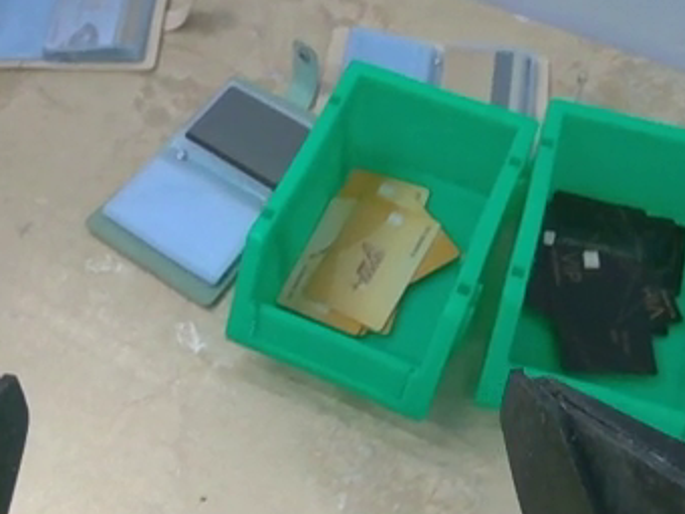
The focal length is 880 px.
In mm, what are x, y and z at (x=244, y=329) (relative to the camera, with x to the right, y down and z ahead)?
(-56, 40, 494)

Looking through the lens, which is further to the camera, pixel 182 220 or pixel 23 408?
pixel 182 220

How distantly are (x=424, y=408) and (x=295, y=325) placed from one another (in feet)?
0.268

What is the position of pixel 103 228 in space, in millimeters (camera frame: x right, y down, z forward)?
(-157, -19, 563)

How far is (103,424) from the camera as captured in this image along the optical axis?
502mm

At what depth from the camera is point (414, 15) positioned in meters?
0.671

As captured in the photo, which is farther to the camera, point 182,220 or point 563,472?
point 182,220

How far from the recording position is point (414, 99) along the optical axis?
1.744 ft

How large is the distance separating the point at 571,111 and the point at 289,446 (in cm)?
25.5

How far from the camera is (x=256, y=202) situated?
570mm

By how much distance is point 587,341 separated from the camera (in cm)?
52.7

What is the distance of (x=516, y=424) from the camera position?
0.145 m

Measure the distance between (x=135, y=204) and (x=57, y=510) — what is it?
0.647 feet

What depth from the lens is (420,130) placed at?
55.0 centimetres

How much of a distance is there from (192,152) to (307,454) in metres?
0.220

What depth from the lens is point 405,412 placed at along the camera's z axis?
18.91 inches

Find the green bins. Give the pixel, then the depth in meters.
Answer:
[335, 355], 0.484 meters

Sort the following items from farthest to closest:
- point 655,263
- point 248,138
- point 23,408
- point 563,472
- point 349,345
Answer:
point 248,138
point 655,263
point 349,345
point 23,408
point 563,472
